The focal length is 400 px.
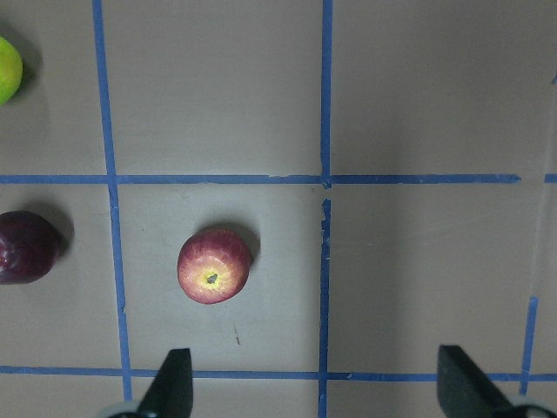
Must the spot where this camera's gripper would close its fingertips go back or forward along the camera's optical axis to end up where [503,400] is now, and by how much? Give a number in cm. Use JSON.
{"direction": "back", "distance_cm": 4.9}

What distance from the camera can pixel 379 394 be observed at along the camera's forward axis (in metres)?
0.489

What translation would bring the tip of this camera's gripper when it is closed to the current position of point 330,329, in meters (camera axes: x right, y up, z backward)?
(0.046, -0.082, -0.314)

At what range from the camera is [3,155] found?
1.466 feet

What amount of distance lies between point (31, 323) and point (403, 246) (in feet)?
1.472

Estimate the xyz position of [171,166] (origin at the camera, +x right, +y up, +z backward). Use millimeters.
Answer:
(-120, 48, -444)

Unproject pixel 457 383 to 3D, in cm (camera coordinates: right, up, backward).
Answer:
(5.6, -5.5, -12.8)

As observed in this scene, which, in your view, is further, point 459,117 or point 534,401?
point 534,401

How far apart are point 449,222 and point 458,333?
0.134 meters

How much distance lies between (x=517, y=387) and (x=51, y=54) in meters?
0.647

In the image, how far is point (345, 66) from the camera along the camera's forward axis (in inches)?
16.47

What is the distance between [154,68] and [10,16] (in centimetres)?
15.9

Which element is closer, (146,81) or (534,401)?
(146,81)

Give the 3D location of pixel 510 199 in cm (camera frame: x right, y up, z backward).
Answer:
(25.0, 1.2, -43.9)

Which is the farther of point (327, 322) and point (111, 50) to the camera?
point (327, 322)

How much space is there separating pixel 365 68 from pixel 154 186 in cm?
26.0

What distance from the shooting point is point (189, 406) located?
0.142 m

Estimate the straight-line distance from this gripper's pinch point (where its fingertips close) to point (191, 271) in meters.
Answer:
0.259

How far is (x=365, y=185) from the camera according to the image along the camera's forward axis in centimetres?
44.1

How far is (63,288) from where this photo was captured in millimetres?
475

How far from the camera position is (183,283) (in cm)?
40.5

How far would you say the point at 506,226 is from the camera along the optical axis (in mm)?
445

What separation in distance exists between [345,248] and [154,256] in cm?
21.9

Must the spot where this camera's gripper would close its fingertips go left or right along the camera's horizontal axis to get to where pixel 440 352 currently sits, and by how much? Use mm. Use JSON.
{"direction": "right", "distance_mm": 44}

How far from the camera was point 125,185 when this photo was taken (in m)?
0.449
